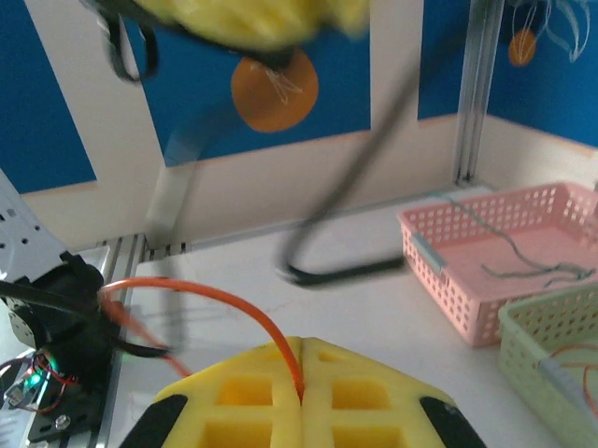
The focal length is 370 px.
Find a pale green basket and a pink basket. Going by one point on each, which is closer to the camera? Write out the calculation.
Pale green basket: at (543, 324), depth ~ 38.5 cm
Pink basket: at (551, 219), depth ~ 59.6 cm
Comparison: 38.5 < 59.6
Closer to the camera: pale green basket
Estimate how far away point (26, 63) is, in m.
0.552
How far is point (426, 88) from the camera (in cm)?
74.9
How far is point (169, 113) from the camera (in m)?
0.637
